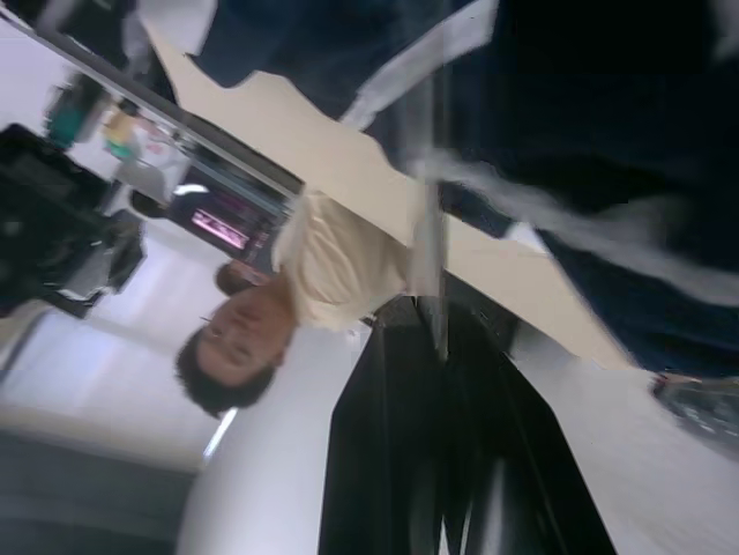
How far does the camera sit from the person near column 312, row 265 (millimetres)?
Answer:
913
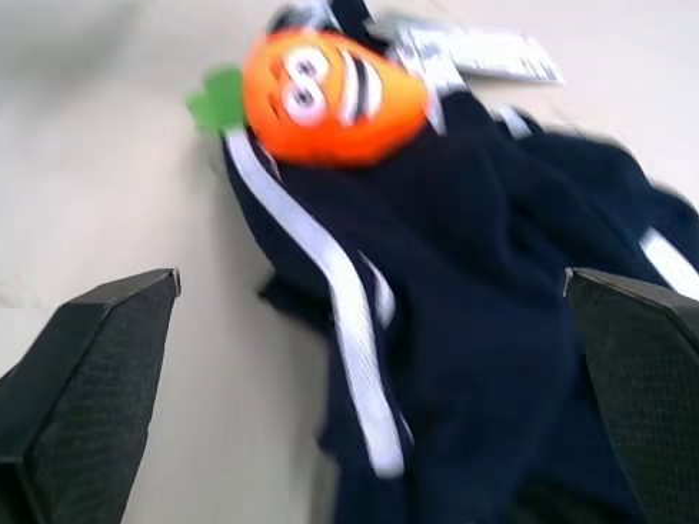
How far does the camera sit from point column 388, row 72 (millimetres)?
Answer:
274
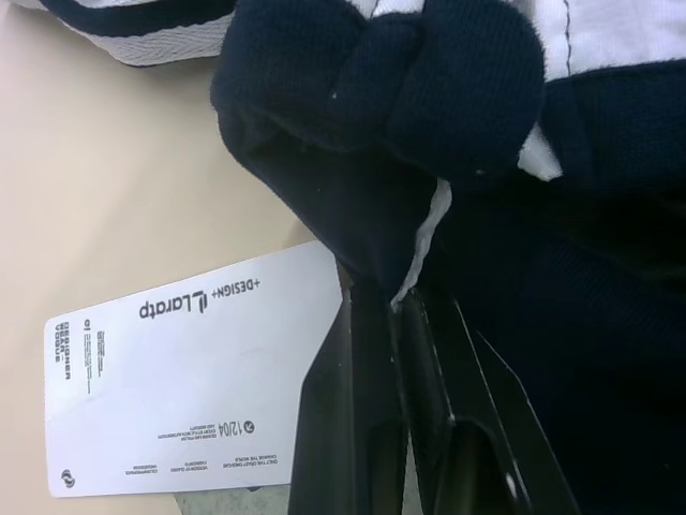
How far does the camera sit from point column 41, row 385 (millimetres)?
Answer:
141
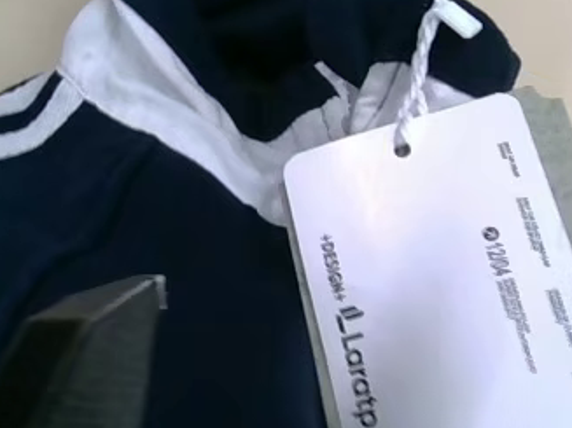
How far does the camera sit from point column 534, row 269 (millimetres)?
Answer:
141
